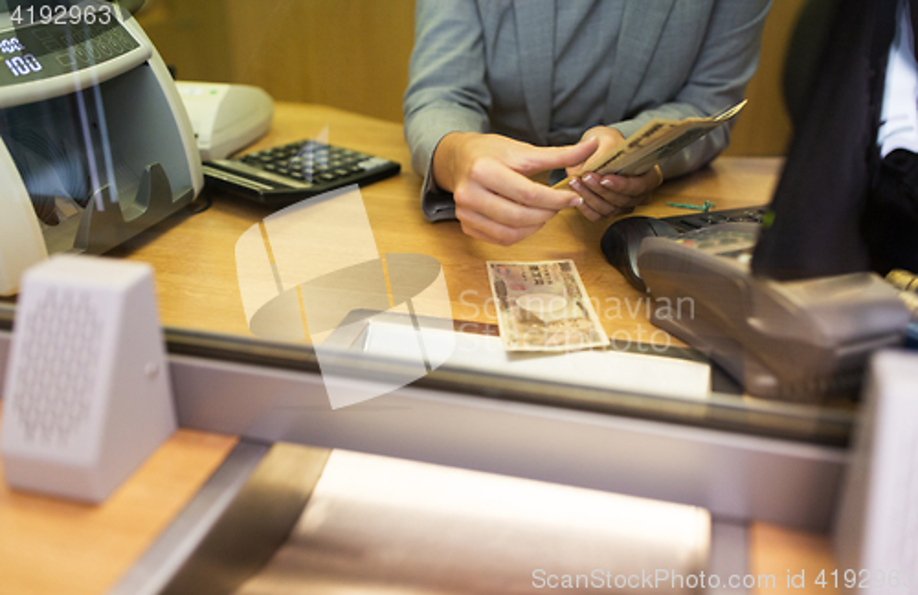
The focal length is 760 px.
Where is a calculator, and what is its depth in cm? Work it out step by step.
Pixel: (296, 171)
Edge pixels: (204, 177), (399, 166)
Span in the image = sqrt((399 - 204)^2 + (177 - 166)^2) = 195 px
Real span ≈ 19.0 cm
Distance = focal length * real span / span in the image = 760 * 19.0 / 195 = 74.1 cm
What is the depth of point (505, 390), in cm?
48.6
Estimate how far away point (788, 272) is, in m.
0.442
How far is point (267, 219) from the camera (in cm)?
66.7
